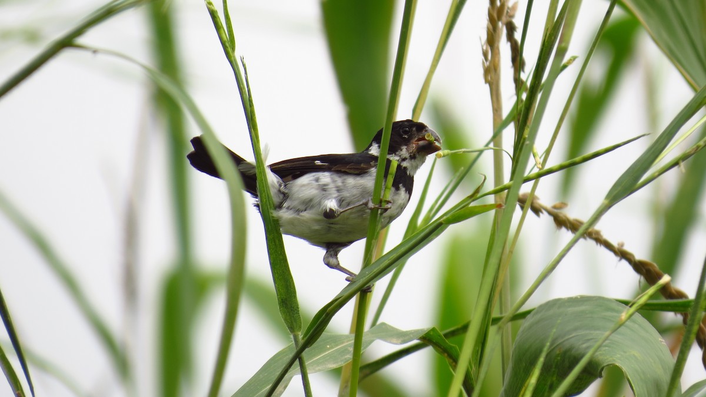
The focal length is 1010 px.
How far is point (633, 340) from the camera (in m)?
0.44
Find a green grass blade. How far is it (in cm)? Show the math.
Position in the image: (564, 166)
Endpoints: (478, 197), (645, 135)
Size in pixels = √((645 − 478)² + (197 − 135)²) = 178 px
Real size ≈ 7.3 cm
Distance = focal length × real size ÷ size in pixels = 1010 × 7.3 ÷ 178 = 41.4 cm
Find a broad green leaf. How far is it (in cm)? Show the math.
Position in the image: (580, 339)
Endpoints: (515, 343), (670, 354)
Size in pixels = √((670 − 515)² + (354 − 343)²) = 155 px
Real size ≈ 6.9 cm
Distance = focal length × real size ÷ size in pixels = 1010 × 6.9 ÷ 155 = 45.0 cm
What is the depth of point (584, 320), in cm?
44.5
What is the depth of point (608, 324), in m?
0.44
